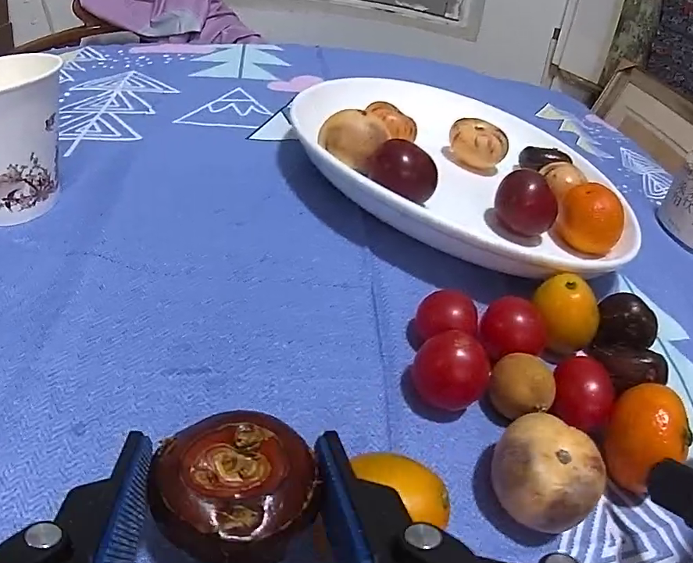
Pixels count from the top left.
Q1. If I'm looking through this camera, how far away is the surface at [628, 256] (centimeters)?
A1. 24.8 cm

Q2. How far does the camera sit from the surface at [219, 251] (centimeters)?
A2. 22.6 cm

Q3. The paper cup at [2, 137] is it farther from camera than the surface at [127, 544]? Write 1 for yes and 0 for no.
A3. 1

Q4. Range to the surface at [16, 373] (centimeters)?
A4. 14.5 cm

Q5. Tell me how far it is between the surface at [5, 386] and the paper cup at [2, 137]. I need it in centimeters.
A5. 12.3 cm

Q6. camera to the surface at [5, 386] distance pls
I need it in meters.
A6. 0.140 m

